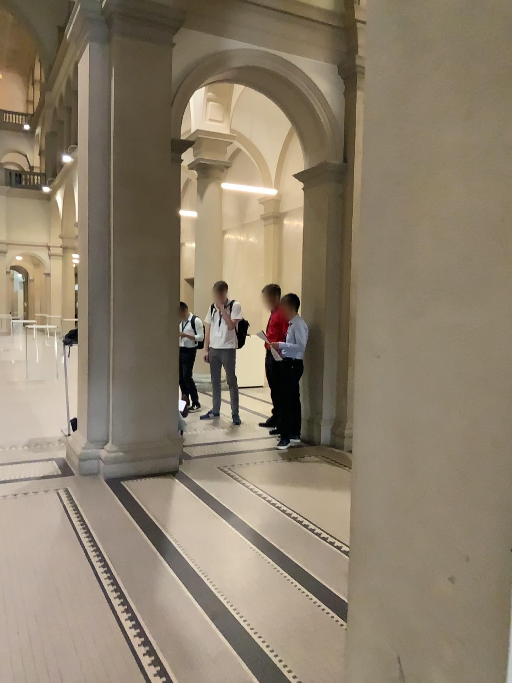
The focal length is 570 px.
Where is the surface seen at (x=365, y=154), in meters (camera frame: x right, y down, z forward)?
(0.30, -0.48, 1.53)

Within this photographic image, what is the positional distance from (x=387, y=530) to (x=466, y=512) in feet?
0.94

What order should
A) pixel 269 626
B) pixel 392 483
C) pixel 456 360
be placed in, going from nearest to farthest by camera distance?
pixel 456 360, pixel 392 483, pixel 269 626

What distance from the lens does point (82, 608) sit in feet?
9.50

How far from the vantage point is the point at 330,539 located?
12.4 ft

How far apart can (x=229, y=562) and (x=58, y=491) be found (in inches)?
74.7

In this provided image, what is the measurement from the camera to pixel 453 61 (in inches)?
48.5

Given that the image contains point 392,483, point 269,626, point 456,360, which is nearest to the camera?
point 456,360

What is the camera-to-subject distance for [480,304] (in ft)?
3.88

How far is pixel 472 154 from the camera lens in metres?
1.19

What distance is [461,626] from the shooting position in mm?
1213

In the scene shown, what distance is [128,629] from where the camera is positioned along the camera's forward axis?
8.84 ft

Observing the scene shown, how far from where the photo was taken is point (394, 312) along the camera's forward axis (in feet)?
4.69

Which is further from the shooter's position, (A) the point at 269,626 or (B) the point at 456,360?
(A) the point at 269,626

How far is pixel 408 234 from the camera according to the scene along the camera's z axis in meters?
1.38

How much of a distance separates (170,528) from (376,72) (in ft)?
10.9

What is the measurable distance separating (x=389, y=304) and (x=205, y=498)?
351cm

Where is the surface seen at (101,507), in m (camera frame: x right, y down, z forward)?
(-1.17, 1.31, 4.34)

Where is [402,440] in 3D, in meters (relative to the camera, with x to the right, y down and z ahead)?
(0.36, 0.26, 1.40)

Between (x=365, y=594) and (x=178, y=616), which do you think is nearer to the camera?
(x=365, y=594)

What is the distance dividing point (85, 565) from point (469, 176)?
3107mm

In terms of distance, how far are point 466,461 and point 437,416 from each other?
0.40 ft
